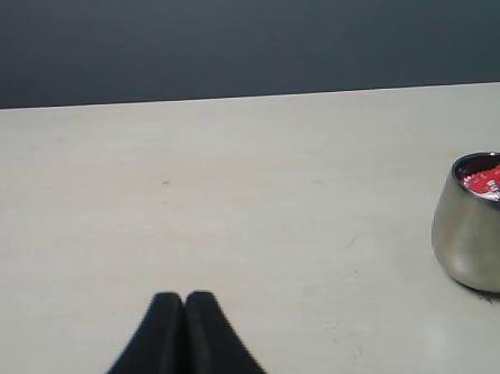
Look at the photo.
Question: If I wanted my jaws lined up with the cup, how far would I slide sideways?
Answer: right: 20.2cm

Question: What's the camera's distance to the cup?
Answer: 37.1cm

